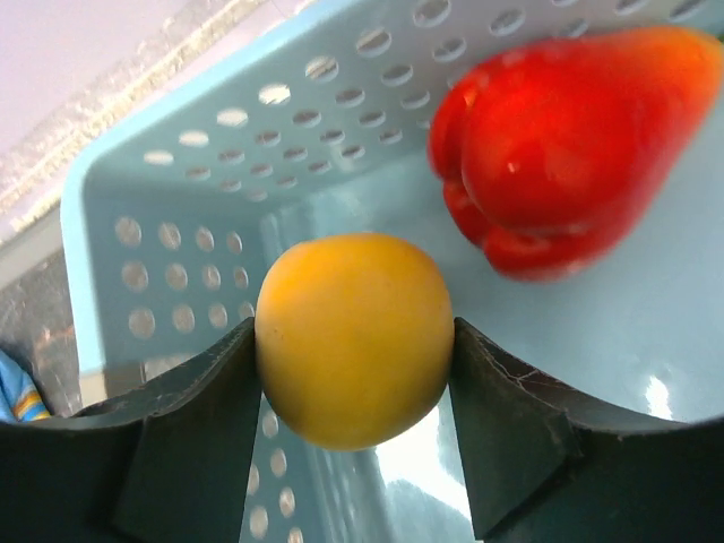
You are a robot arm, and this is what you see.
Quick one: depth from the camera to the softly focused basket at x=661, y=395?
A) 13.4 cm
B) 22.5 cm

A

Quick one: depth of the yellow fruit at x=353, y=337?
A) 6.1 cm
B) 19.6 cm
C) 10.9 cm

C

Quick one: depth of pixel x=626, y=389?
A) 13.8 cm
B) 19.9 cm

A

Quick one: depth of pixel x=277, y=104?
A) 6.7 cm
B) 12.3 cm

B

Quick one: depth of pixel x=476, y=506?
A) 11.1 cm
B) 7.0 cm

A

